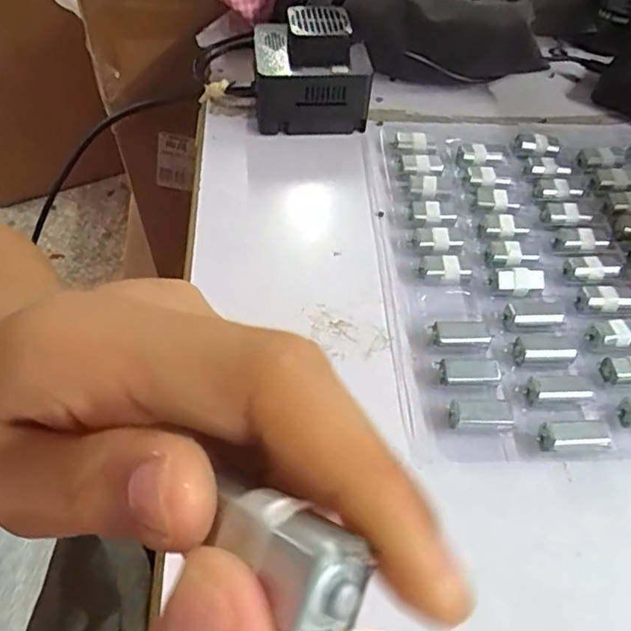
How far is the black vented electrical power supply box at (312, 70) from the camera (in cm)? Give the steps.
Opposite edges: (312, 5), (312, 135)
Actual span ≈ 9.2 cm
Apparent span = 135 - 5 = 130 px
Focal length ≈ 580 px
Depth = focal length · actual span / apparent span = 580 · 9.2 / 130 = 41.0 cm
